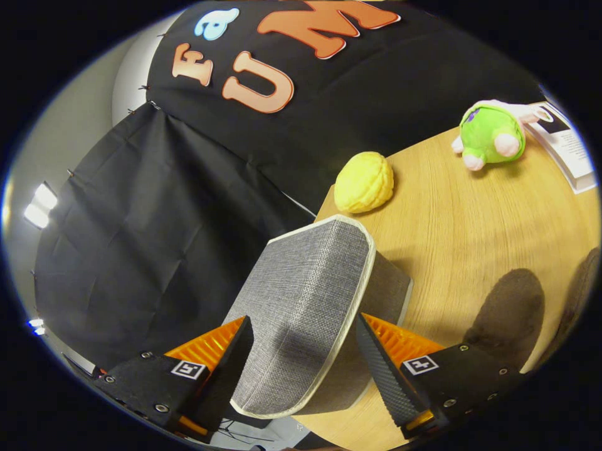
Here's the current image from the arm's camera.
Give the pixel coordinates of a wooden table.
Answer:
column 461, row 238
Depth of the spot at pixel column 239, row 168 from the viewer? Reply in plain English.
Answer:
The depth is 39.0 inches.
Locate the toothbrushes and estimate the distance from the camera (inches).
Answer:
The camera can't see the toothbrushes from here.
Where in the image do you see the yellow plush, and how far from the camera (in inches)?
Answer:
column 364, row 182, 16.1 inches
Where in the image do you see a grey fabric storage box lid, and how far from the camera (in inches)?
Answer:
column 304, row 313, 6.2 inches
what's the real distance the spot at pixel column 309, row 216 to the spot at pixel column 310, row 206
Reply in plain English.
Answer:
Roughly 2.9 inches.
